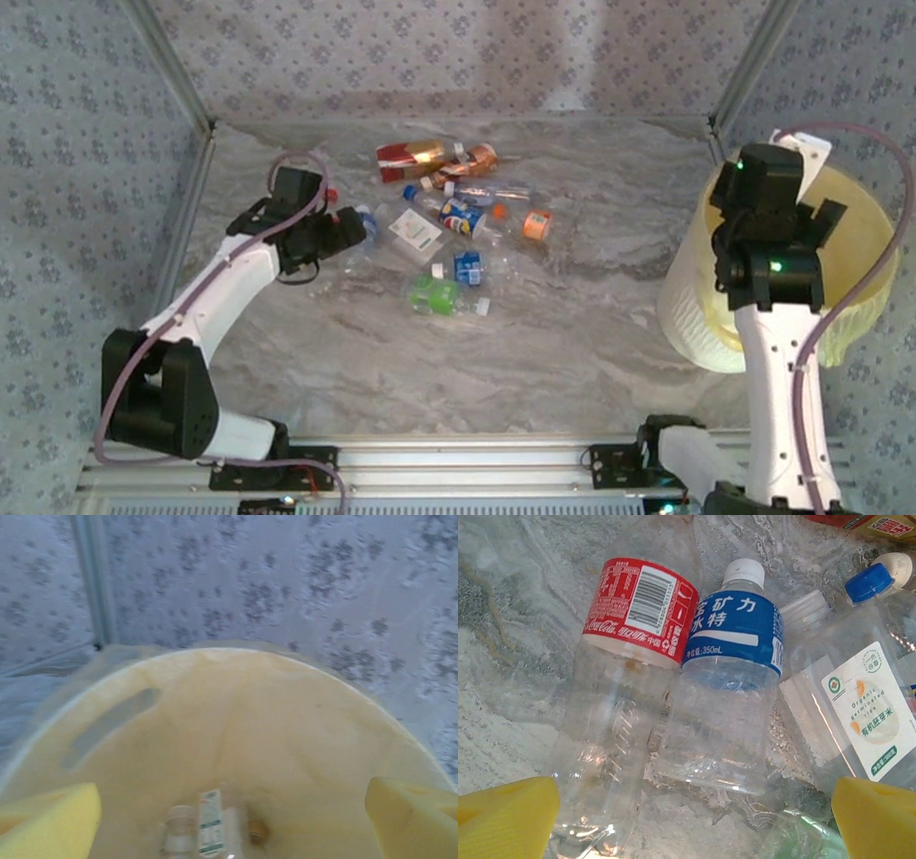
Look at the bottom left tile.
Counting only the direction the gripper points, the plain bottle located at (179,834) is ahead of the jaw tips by 17.9 centimeters.
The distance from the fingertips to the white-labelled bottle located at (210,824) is 27.1 centimeters.
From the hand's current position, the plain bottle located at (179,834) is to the left.
